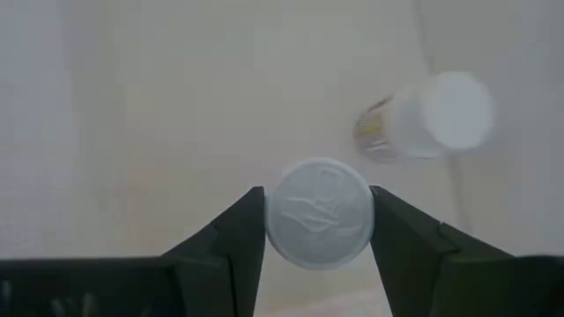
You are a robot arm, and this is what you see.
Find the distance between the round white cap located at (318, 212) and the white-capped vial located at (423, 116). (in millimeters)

111 mm

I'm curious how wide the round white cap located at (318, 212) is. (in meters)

0.035 m

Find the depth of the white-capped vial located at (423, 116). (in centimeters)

16.7 cm

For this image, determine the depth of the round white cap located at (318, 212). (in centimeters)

9.3 cm

